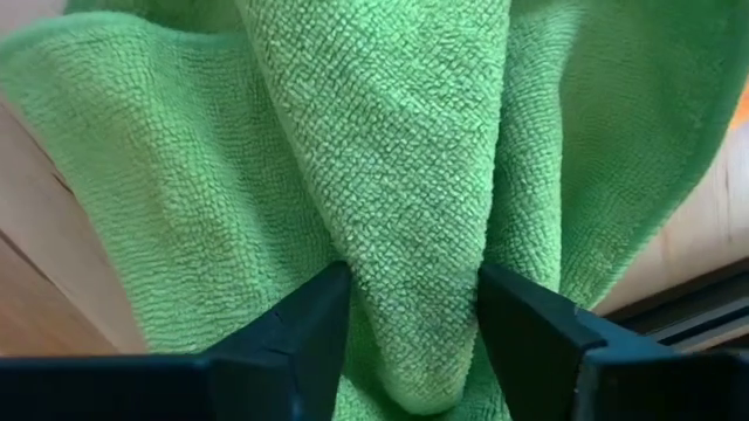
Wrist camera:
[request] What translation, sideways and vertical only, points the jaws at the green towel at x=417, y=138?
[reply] 0.2 cm to the left, 4.0 cm up
